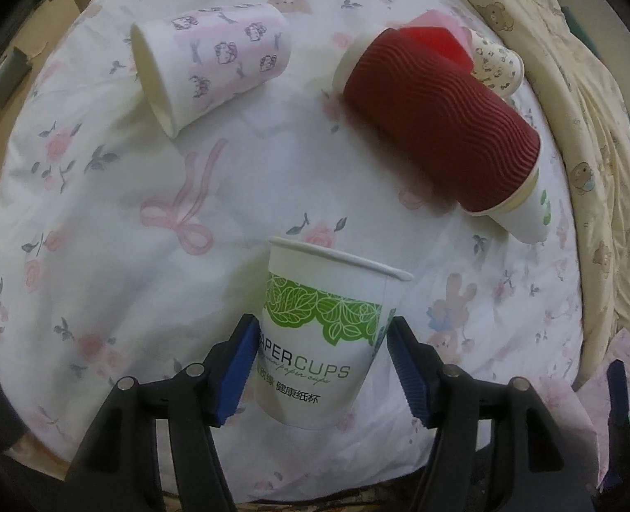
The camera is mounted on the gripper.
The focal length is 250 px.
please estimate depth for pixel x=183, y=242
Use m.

0.122 metres

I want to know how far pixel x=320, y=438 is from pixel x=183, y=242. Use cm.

14.9 centimetres

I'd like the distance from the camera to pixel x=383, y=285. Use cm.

9.1 centimetres

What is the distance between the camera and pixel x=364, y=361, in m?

0.098 metres

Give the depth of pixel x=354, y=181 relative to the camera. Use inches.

6.0 inches

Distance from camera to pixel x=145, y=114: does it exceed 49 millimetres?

yes

